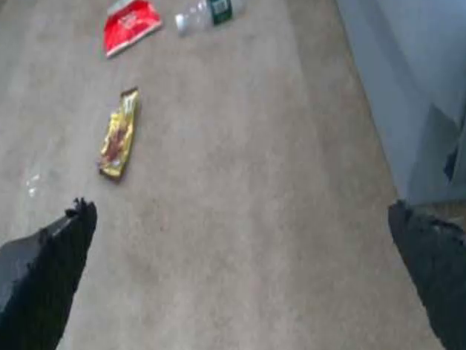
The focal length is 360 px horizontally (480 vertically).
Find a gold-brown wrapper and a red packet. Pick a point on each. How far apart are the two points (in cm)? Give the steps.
Gold-brown wrapper: pixel (119, 133), depth ~ 80.9 cm
Red packet: pixel (130, 23), depth ~ 97.8 cm
Difference across the image ~ 25.5 cm
Depth difference = 97.8 - 80.9 = 16.9 cm
Distance = sqrt(difference across the image**2 + depth difference**2) = sqrt(25.5**2 + 16.9**2) = 30.6 cm
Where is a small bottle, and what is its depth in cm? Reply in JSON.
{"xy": [210, 9], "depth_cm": 92.4}
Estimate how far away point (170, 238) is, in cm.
65.9
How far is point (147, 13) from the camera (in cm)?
98.4
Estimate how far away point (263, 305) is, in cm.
56.4
